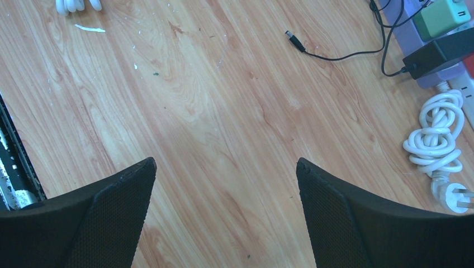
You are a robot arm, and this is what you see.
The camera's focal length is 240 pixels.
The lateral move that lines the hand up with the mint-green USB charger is 268 mm right.
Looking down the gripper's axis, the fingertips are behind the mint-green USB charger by 225 mm.
